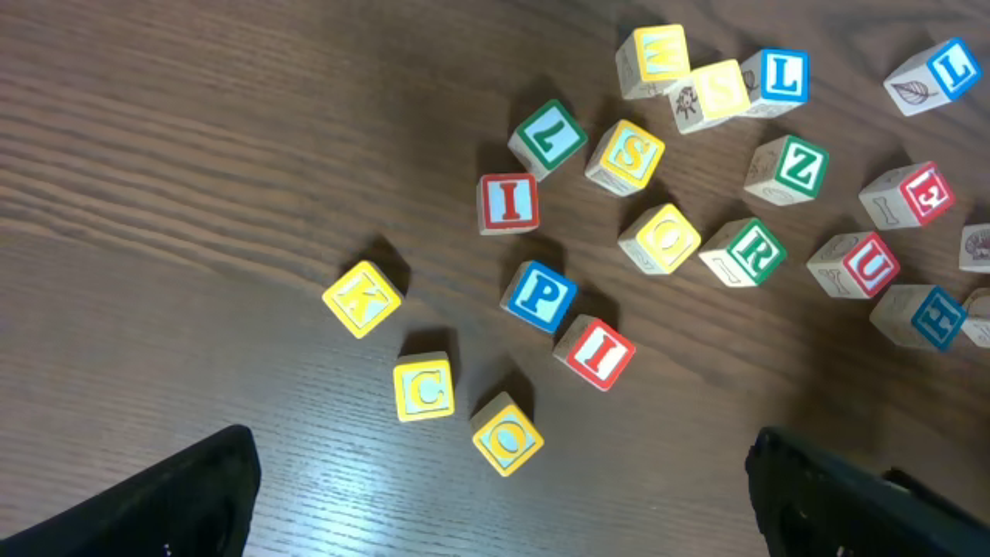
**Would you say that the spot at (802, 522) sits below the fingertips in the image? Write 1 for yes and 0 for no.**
1

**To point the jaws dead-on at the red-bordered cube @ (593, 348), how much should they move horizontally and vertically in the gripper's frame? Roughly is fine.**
5 centimeters to the right, 8 centimeters down

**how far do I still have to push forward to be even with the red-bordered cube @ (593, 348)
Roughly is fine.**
16 centimeters

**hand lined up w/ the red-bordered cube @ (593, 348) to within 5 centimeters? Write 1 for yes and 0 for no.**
0

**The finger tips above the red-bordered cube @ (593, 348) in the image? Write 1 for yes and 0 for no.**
0

